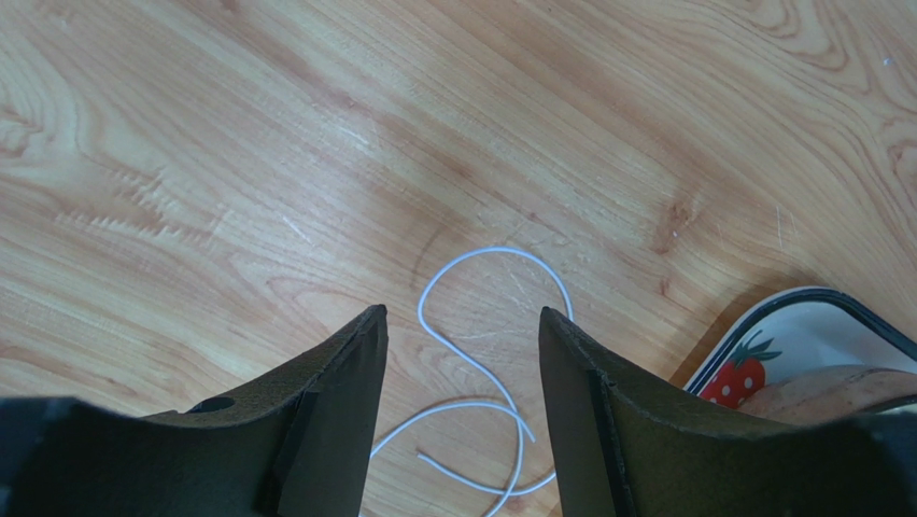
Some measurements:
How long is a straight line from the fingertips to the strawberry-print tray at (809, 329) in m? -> 0.194 m
